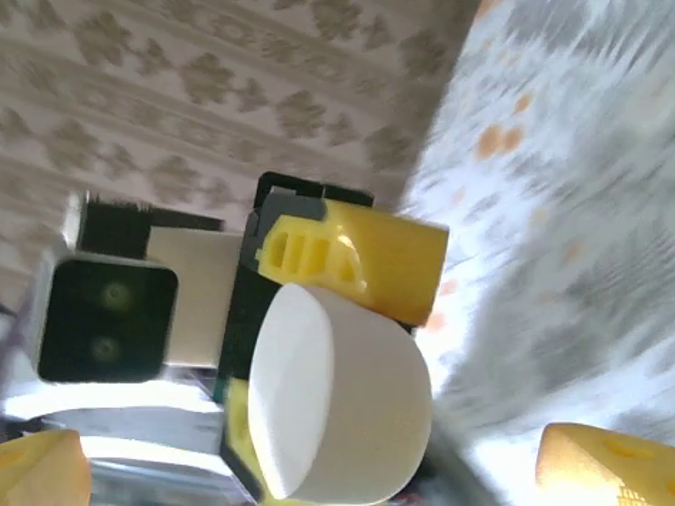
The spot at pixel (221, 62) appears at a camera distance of 72.1 cm.
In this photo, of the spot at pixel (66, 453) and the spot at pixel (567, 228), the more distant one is the spot at pixel (567, 228).
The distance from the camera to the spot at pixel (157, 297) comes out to 17.8 cm.
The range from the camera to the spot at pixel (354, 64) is 77.1 cm.
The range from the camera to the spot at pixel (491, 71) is 64.0 cm.
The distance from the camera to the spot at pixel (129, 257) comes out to 18.3 cm.
